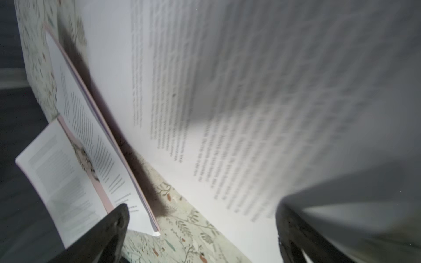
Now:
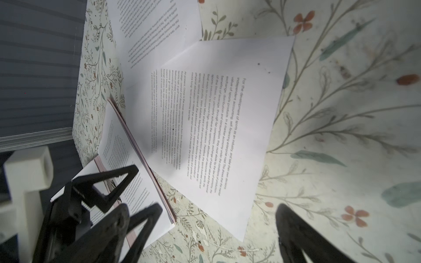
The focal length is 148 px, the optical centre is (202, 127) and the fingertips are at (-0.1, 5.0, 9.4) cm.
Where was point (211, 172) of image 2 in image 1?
[244, 184]
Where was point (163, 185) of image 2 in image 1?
[152, 175]
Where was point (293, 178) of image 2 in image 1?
out of view
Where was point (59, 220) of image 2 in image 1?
out of view
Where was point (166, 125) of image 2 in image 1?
[161, 85]
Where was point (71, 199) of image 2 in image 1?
out of view
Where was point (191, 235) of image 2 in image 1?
[190, 242]
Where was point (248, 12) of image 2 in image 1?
out of view
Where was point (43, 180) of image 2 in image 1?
out of view
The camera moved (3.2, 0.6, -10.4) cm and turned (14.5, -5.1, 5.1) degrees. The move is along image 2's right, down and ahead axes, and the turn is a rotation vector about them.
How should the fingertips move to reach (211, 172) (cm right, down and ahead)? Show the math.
Match in image 1: (244, 184)
Lens distortion: small
Corrected for the turn = (244, 184) rotated by (-14.5, 5.1, -5.1) degrees = (274, 230)
Parallax in x = 274 - 211 = 63 px
Pixels from centre = 274 - 202 = 72 px
Depth = (focal length * move right - pixels from centre * move ahead) / parallax = (148 * 3.2 - 72 * (-10.4)) / 63 = (473.6 - (-748.8)) / 63 = 1222.4 / 63 = 19.4 cm
Right of the camera ~ 1.1 cm
Down from the camera ~ 5.4 cm
From the fingertips = (right, down, depth) - fingertips = (1.1, 5.4, 19.4) - (-0.1, 5.0, 9.4) = (1.2, 0.4, 10.0) cm
If I closed now, would that point be between the fingertips? no
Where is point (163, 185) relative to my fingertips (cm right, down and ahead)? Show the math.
Match in image 1: (152, 175)
Lens distortion: small
Corrected for the turn = (152, 175) rotated by (-14.5, 5.1, -5.1) degrees = (168, 224)
Parallax in y = 224 - 185 = 39 px
Pixels from centre = 224 - 127 = 97 px
Depth = (focal length * move down - pixels from centre * move ahead) / parallax = (148 * 0.6 - 97 * (-10.4)) / 39 = (88.8 - (-1008.8)) / 39 = 1097.6 / 39 = 28.1 cm
Right of the camera ~ -7.4 cm
Down from the camera ~ 10.4 cm
From the fingertips = (right, down, depth) - fingertips = (-7.4, 10.4, 28.1) - (-0.1, 5.0, 9.4) = (-7.3, 5.4, 18.7) cm
If I closed now, would that point be between the fingertips? no
